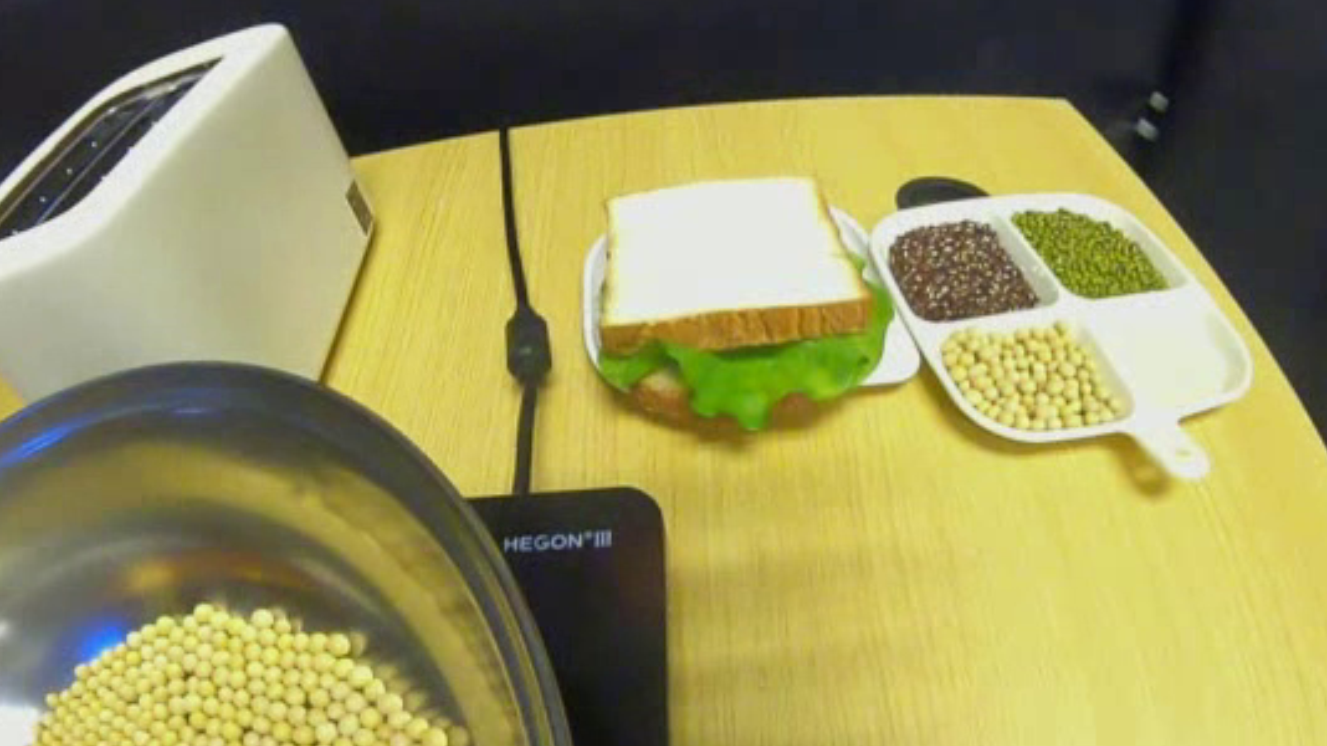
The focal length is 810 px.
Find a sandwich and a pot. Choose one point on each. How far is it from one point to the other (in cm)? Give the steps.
Sandwich: at (746, 314), depth ≈ 29.1 cm
Pot: at (182, 488), depth ≈ 21.2 cm
Difference in the image plane ≈ 18.9 cm
Depth difference = 29.1 - 21.2 = 7.9 cm
Straight-line distance = √(difference in the image plane² + depth difference²) = √(18.9² + 7.9²) = 20.5 cm
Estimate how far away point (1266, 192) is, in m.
0.533
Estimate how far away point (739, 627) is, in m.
0.268
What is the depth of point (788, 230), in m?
0.324
